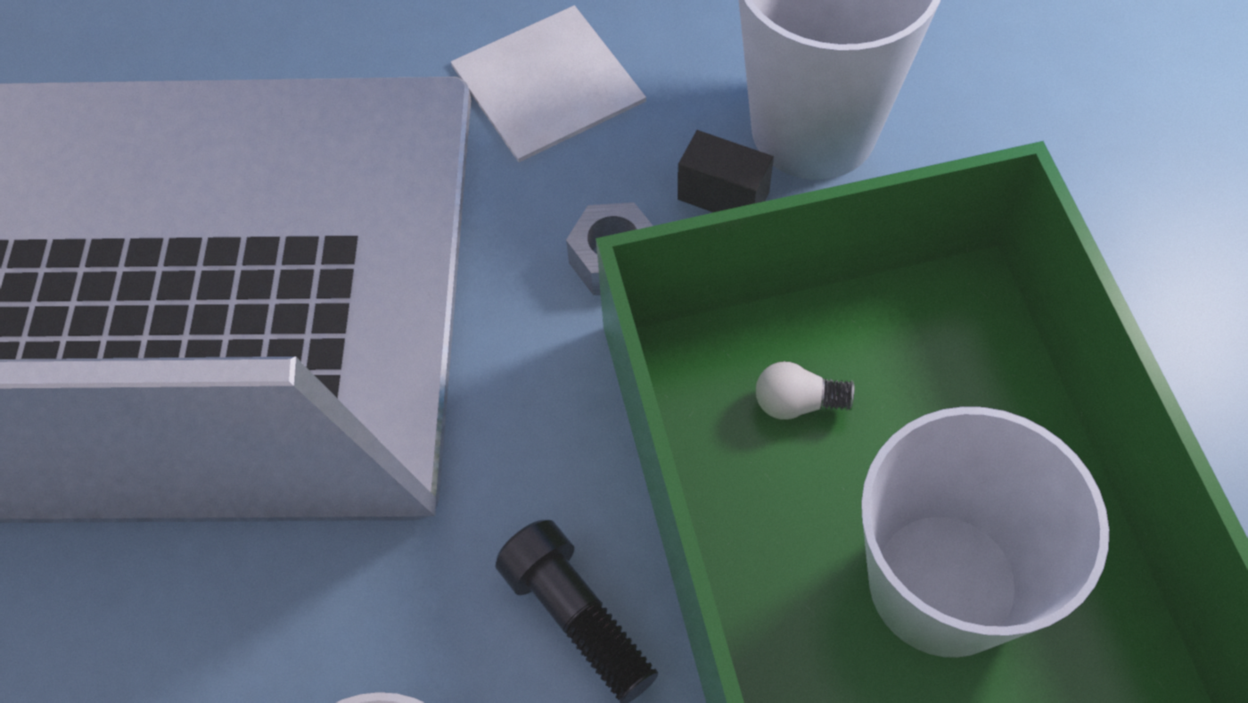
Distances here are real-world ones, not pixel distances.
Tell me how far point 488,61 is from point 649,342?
0.631 ft

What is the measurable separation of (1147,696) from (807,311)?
0.716 ft

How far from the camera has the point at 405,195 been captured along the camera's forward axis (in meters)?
0.625

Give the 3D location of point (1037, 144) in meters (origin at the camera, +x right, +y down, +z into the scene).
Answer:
(0.179, -0.090, 0.551)

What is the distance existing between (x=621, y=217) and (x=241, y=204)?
0.189 meters

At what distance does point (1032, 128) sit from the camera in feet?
2.131

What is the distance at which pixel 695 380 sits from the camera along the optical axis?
1.906 feet

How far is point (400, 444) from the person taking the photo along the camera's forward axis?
55.9cm

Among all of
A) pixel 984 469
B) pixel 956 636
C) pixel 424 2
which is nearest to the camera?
pixel 956 636

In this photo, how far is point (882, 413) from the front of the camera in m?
0.570

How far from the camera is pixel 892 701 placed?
0.508 m

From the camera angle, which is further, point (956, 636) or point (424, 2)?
point (424, 2)

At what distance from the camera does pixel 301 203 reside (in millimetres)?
624

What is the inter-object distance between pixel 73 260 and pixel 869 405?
1.257 feet

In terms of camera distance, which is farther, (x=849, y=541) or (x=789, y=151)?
(x=789, y=151)

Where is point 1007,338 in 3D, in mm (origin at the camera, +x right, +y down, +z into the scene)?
(177, -6, 587)

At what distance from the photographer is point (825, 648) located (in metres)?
0.520
